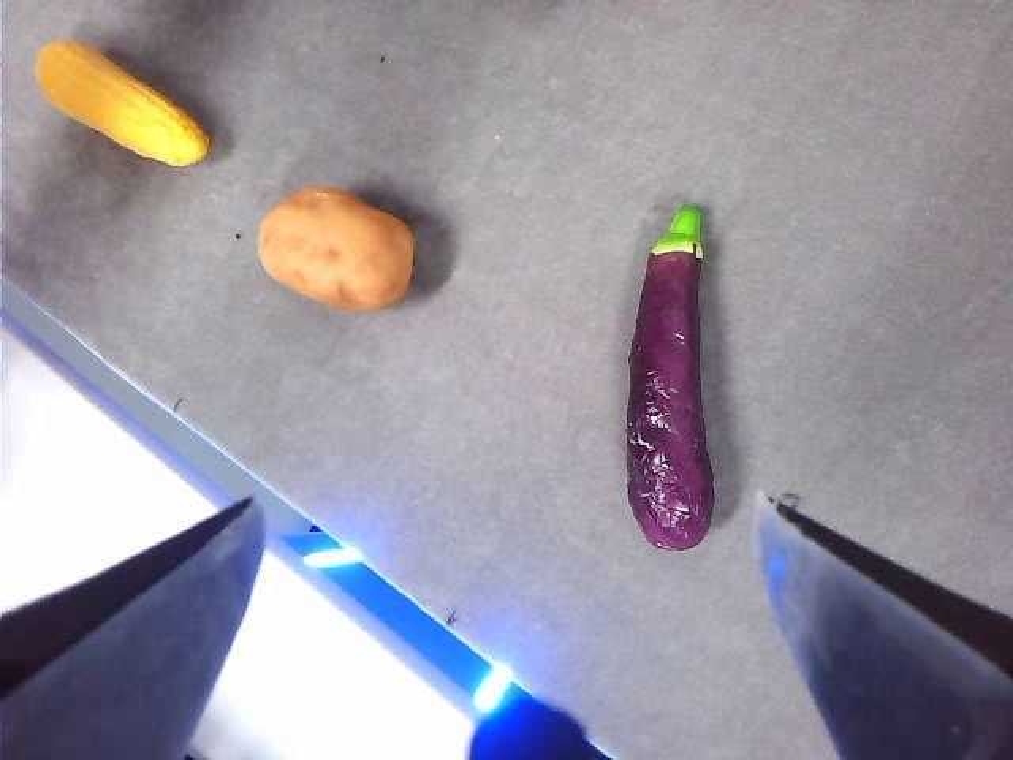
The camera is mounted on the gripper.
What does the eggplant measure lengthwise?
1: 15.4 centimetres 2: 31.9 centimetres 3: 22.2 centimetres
1

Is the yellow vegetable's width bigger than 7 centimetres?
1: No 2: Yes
1

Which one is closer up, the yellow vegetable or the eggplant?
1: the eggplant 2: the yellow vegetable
1

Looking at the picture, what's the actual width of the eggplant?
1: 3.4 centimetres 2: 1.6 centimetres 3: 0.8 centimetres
1

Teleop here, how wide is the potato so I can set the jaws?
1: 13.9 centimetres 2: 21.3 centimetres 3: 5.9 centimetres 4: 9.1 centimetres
3

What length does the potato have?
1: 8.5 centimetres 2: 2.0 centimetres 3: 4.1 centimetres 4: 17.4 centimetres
1

